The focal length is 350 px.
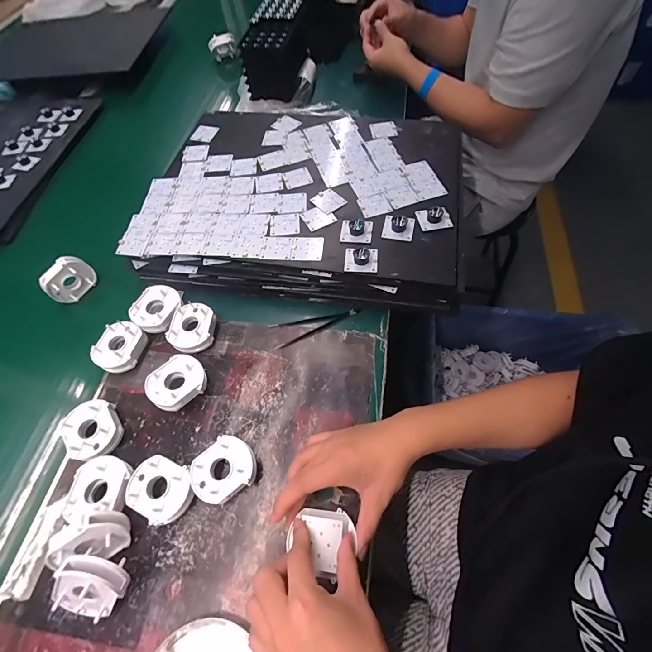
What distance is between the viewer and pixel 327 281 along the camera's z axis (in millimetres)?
484

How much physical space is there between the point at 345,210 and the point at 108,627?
566 mm

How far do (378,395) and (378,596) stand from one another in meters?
0.324

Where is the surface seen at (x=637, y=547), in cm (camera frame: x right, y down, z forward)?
(20.7, 14.7, 23.1)

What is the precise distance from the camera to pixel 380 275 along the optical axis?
18.11 inches

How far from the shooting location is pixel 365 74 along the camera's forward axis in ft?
2.571

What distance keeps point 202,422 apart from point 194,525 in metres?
0.117

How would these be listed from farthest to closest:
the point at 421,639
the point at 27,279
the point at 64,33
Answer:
the point at 64,33, the point at 27,279, the point at 421,639

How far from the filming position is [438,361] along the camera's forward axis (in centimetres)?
114.8

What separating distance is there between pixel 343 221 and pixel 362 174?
109 mm

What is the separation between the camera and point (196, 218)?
53.6 centimetres

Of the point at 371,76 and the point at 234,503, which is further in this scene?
the point at 371,76

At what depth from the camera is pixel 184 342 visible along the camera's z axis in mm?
480

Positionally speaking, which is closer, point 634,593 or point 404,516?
point 634,593

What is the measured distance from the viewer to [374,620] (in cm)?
27.3

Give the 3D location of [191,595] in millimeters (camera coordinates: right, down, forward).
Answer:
(-141, 282, 363)

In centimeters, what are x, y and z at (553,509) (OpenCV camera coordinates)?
(22.6, 18.2, 34.4)

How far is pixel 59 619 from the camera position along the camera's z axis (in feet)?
1.179

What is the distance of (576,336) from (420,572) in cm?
82.6

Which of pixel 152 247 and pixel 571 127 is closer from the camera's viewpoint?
pixel 152 247

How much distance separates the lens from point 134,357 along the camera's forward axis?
0.477m

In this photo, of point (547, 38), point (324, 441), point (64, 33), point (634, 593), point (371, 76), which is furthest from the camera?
point (64, 33)

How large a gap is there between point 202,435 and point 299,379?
141 mm
